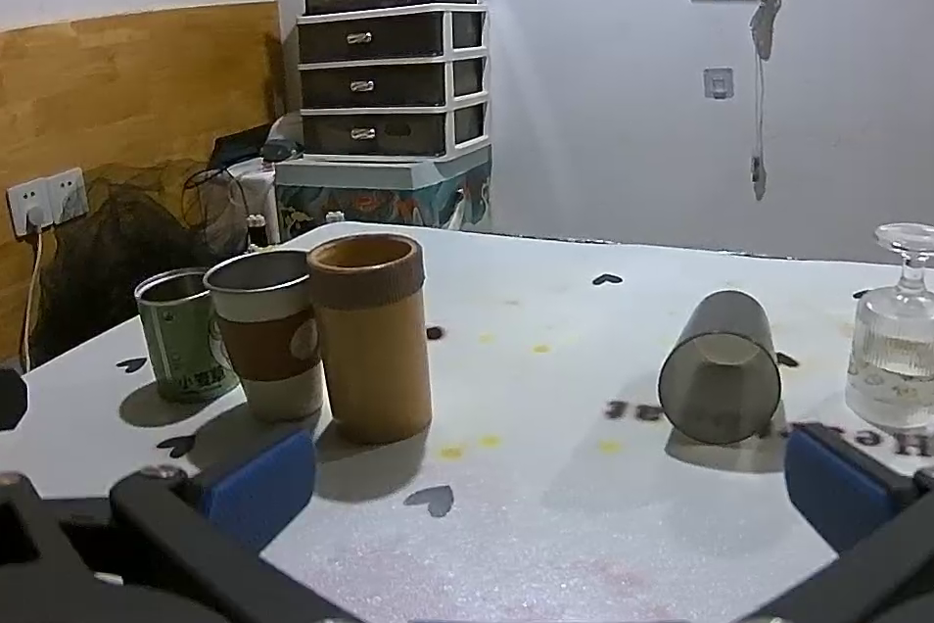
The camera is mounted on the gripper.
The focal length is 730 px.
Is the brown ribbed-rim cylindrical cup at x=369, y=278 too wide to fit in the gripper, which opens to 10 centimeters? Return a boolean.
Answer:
False
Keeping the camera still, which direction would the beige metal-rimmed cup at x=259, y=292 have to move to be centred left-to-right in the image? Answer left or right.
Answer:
Right.
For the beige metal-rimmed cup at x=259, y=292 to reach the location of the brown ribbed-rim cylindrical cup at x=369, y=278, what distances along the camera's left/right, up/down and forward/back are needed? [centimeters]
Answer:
7.5 centimeters to the right, then 1.0 centimeters up, then 1.5 centimeters back.
